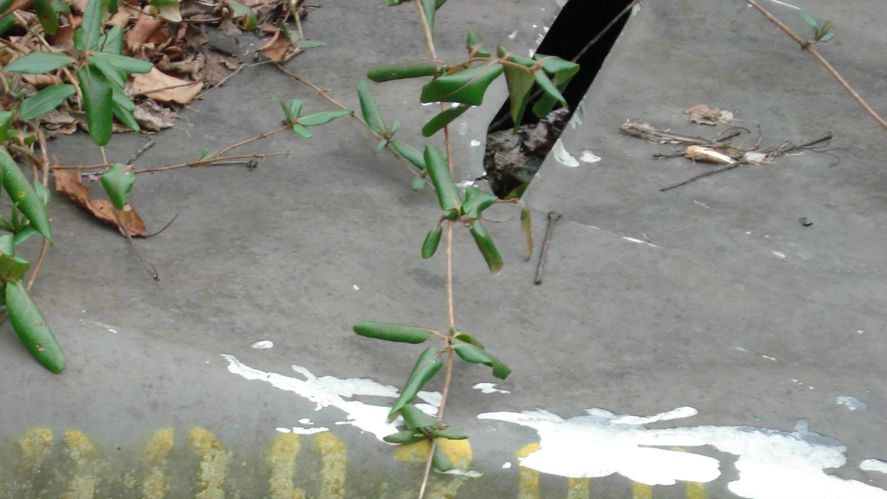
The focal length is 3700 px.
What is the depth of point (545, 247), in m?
1.98
